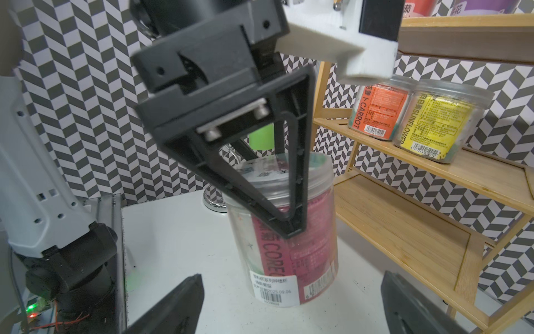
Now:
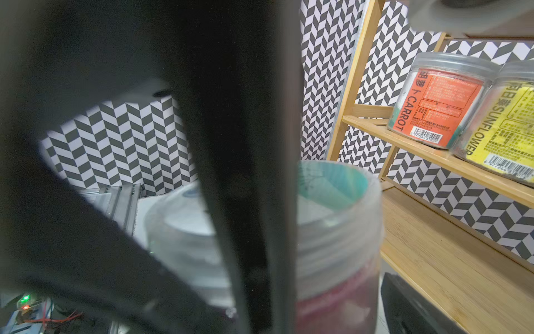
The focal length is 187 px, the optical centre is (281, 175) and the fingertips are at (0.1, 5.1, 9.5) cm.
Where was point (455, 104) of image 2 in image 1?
[392, 107]
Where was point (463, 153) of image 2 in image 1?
[398, 142]
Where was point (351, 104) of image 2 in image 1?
[319, 108]
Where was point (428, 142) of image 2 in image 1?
[377, 136]
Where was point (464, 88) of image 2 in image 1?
[396, 96]
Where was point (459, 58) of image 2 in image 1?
[390, 76]
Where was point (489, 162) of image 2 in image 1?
[413, 148]
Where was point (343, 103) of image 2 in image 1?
[313, 108]
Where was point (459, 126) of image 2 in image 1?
[396, 123]
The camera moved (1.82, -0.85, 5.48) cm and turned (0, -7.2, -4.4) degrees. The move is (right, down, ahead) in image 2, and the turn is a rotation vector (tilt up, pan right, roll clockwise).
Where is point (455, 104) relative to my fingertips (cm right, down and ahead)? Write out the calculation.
Same point in image 1: (392, 107)
Lens distortion: small, but non-square pixels can throw off triangulation
Estimated depth ≈ 19.6 cm
Right of the camera ≈ 18.3 cm
Down from the camera ≈ -7.1 cm
Offset = (right, down, depth) - fingertips = (18.3, -7.1, 19.6) - (0.1, 5.1, 9.5) = (18.2, -12.2, 10.1) cm
Is that point where the fingertips would close? no
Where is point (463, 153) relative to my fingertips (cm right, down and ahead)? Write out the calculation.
Same point in image 1: (398, 142)
Lens distortion: small
Corrected for the turn = (398, 142) rotated by (0, 7.2, 4.4) degrees = (436, 150)
Parallax in x = 436 - 463 = -27 px
Pixels from centre = 436 - 281 = 155 px
Depth = (focal length × move right - pixels from centre × move ahead) / parallax = (187 × 1.82 - 155 × 5.48) / (-27) = (340.34 - 849.4) / (-27) = -509.06 / (-27) = 18.9 cm
Right of the camera = (x - centre x) × depth / focal length = (463 - 281) × 18.9 / 187 = 18.4 cm
Down from the camera = (y - centre y) × depth / focal length = (153 - 175) × 18.9 / 187 = -2.2 cm
Offset = (right, down, depth) - fingertips = (18.4, -2.2, 18.9) - (0.1, 5.1, 9.5) = (18.3, -7.3, 9.4) cm
Is that point where the fingertips would close? no
